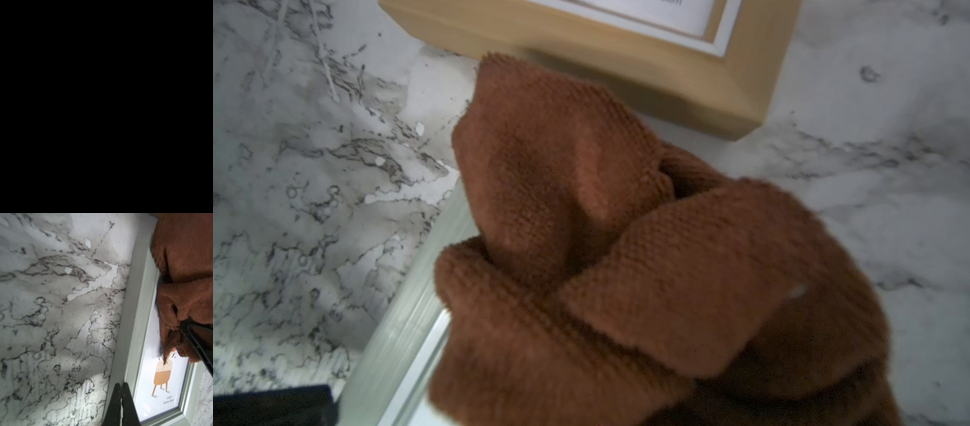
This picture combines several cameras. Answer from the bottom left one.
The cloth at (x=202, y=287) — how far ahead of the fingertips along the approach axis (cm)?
Looks like 1.3 cm.
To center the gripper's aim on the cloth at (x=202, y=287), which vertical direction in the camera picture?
Should be up.
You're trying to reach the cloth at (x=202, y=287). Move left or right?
Going by the photo, right.
